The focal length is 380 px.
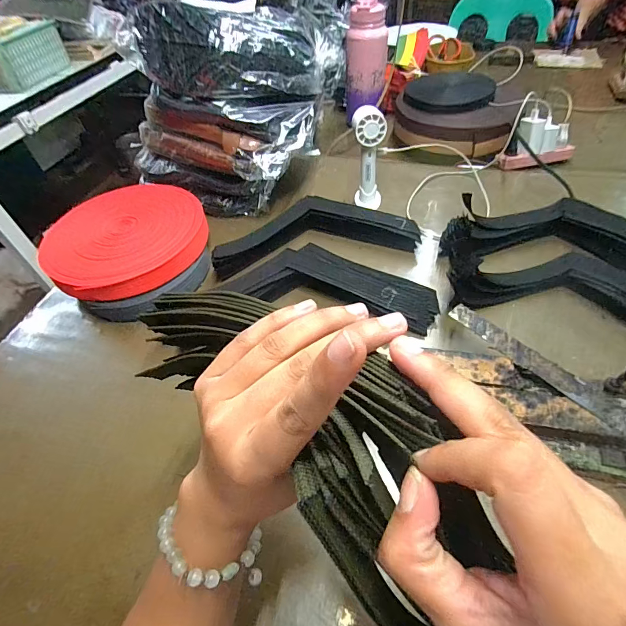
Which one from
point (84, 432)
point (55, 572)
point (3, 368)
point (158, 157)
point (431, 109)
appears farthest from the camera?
point (431, 109)

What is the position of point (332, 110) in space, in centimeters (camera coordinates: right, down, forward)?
(5.3, -54.7, 103.0)

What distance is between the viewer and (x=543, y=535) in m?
0.10

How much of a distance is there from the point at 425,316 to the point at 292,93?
0.42 meters

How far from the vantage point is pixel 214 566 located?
0.693ft

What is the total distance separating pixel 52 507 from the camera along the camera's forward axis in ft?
1.36

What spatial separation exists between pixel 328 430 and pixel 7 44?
5.227ft

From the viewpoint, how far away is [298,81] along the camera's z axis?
0.61 m

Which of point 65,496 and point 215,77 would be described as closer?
point 65,496

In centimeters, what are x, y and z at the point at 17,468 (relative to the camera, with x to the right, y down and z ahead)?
(-34.1, 17.9, 44.5)

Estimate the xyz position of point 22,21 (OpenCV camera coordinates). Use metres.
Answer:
(-0.899, -0.903, 1.196)

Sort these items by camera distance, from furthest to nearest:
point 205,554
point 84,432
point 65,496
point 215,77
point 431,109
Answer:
point 431,109 → point 215,77 → point 84,432 → point 65,496 → point 205,554

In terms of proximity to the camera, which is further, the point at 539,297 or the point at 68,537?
the point at 539,297

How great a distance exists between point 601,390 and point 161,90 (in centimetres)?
73.7

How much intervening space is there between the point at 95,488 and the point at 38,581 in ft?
0.29

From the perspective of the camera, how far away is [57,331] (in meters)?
0.56

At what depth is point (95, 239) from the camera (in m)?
0.59

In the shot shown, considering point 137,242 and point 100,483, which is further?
point 137,242

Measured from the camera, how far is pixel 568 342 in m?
0.48

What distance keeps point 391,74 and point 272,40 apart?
424mm

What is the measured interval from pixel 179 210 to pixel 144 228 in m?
0.06

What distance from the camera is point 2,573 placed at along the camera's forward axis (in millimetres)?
376

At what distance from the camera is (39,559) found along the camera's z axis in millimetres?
382
